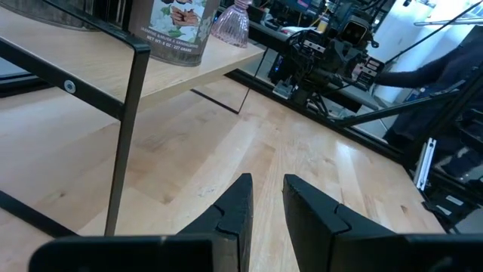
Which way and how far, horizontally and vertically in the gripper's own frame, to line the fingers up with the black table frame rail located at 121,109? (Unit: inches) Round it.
left 3 in, up 1 in
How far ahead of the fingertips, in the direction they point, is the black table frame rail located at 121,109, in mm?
about 32 mm
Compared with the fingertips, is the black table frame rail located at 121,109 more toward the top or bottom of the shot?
top
